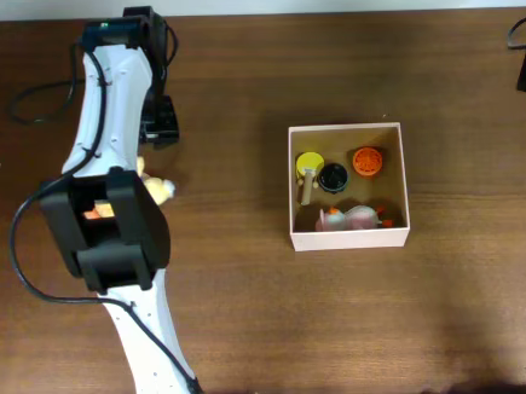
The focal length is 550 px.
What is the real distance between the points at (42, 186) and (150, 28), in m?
0.238
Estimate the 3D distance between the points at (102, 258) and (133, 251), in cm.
3.2
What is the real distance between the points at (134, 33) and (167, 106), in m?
0.197
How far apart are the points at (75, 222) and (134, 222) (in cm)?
5.6
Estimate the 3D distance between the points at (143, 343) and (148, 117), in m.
0.311
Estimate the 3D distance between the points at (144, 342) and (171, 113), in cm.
35.1
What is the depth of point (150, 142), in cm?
81.1
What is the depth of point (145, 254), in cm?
56.1
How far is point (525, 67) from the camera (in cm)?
74.9
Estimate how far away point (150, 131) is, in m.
0.797
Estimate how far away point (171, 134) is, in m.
0.829
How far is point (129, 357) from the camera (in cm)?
62.5
